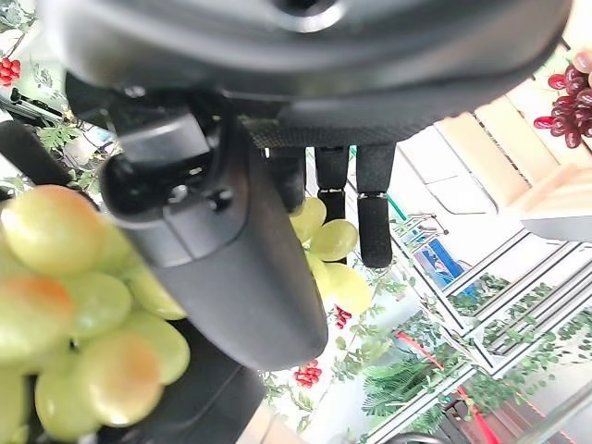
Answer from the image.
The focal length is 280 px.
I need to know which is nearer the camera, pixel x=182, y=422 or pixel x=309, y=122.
pixel x=309, y=122
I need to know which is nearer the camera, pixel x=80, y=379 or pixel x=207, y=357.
pixel x=80, y=379
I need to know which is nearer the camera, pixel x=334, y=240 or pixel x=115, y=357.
pixel x=115, y=357
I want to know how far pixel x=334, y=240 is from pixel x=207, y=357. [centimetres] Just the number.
8.7
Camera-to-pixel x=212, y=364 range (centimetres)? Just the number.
10.4
